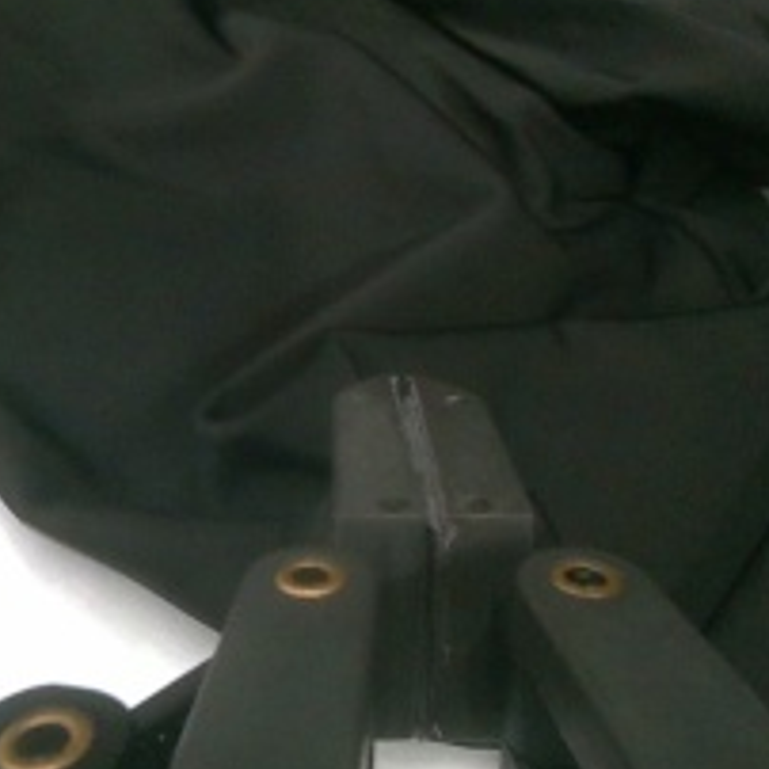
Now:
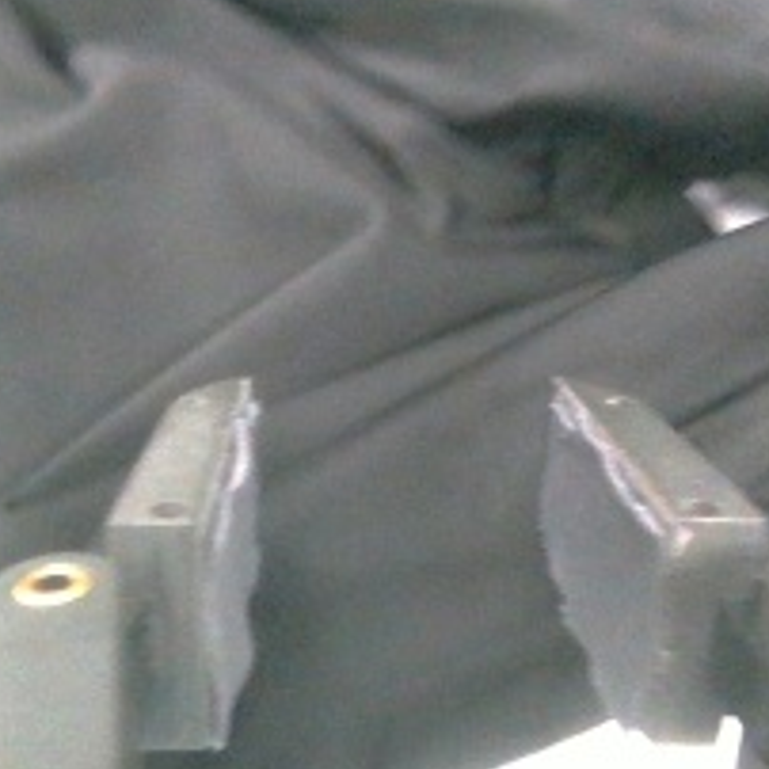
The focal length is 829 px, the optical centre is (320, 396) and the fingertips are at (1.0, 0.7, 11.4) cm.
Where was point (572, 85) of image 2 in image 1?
[684, 86]
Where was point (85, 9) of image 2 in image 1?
out of view
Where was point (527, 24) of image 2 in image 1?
[652, 26]
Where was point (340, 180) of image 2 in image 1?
[460, 153]
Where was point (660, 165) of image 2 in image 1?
[731, 169]
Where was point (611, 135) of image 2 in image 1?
[701, 135]
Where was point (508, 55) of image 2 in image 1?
[629, 52]
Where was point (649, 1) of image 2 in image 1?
[748, 11]
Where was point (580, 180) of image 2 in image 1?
[666, 173]
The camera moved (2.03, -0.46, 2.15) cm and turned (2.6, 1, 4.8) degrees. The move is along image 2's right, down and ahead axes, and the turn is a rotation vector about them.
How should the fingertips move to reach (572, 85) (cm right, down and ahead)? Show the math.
In image 1: (684, 86)
Lens distortion: small
With the camera's turn undone = (684, 86) rotated by (-2.6, -1, -4.8) degrees = (636, 102)
Shift in x = 636 − 572 = 64 px
Pixels from centre = 636 − 320 = 316 px
Depth = (focal length × move right − pixels from centre × move ahead) ÷ shift = (829 × 2.03 − 316 × 2.15) ÷ 64 = (1682.87 − 679.4) ÷ 64 = 1003.47 ÷ 64 = 15.7 cm
Right of the camera = (x − centre x) × depth ÷ focal length = (572 − 320) × 15.7 ÷ 829 = 4.8 cm
Down from the camera = (y − centre y) × depth ÷ focal length = (85 − 396) × 15.7 ÷ 829 = -5.9 cm
Offset = (right, down, depth) − fingertips = (4.8, -5.9, 15.7) − (1.0, 0.7, 11.4) = (3.8, -6.6, 4.3) cm
If I closed now, would that point be between the fingertips? no
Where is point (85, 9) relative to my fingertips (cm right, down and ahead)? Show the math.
In image 1: out of view, so can't triangulate
Depth by eye ≈ 17.9 cm
Right of the camera = (x − centre x) × depth ÷ focal length = (85 − 320) × 17.9 ÷ 829 = -5.1 cm
Down from the camera = (y − centre y) × depth ÷ focal length = (9 − 396) × 17.9 ÷ 829 = -8.4 cm
Offset = (right, down, depth) − fingertips = (-5.1, -8.4, 17.9) − (1.0, 0.7, 11.4) = (-6.1, -9.1, 6.5) cm
If I closed now, would that point be between the fingertips? no
